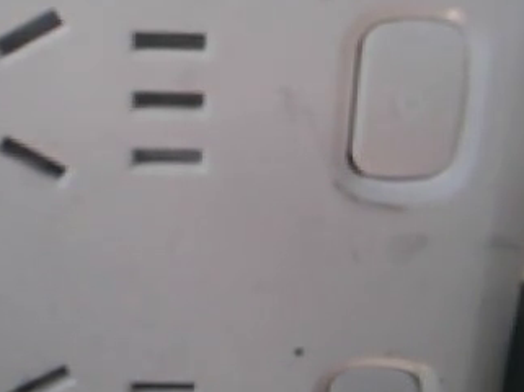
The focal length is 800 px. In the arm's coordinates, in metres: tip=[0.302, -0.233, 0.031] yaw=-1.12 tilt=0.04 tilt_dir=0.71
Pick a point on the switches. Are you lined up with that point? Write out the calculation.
Switches: at (410, 105)
Going straight down, the gripper lands at: (202, 315)
Error right in the picture ≈ 0.020 m
Error up in the picture ≈ 0.043 m
Picture right, in the arm's axes = (cos(yaw), sin(yaw)) = (cos(-1.12), sin(-1.12)) = (0.436, -0.900)
Picture up, in the arm's axes = (-sin(yaw), cos(yaw)) = (0.900, 0.436)
Move = error right × picture right + error up × picture up = 0.020 × (0.436, -0.900) + 0.043 × (0.900, 0.436) = (0.047, 0.001) m
Goal = tip + move = (0.302, -0.233) + (0.047, 0.001) = (0.349, -0.232) m
Length of the move = √(0.047² + 0.001²) = 0.047 m
Lined up (within 0.02 m)? 0.047 ≥ 0.02, so no
